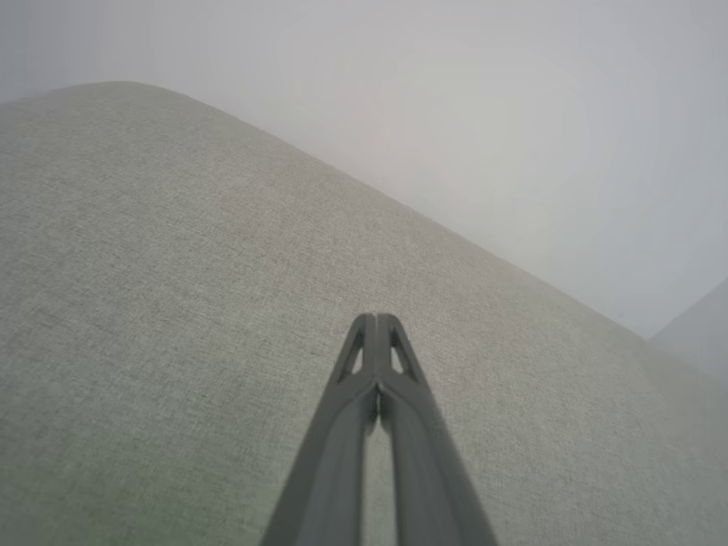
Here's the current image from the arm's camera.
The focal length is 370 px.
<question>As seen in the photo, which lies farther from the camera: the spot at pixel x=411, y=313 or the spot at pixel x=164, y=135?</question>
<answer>the spot at pixel x=164, y=135</answer>
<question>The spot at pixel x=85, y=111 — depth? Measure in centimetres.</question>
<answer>approximately 33.2 cm</answer>
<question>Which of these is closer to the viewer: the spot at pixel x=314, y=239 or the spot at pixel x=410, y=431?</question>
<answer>the spot at pixel x=410, y=431</answer>
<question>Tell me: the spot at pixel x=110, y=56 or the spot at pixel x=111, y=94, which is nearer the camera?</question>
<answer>the spot at pixel x=111, y=94</answer>
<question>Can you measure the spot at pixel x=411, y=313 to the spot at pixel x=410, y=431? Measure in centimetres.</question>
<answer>approximately 22.5 cm</answer>
